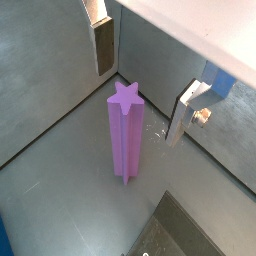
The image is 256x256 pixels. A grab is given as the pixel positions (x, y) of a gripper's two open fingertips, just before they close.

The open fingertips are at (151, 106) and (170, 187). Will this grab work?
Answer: No

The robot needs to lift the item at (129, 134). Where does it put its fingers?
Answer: [[101, 119], [150, 119]]

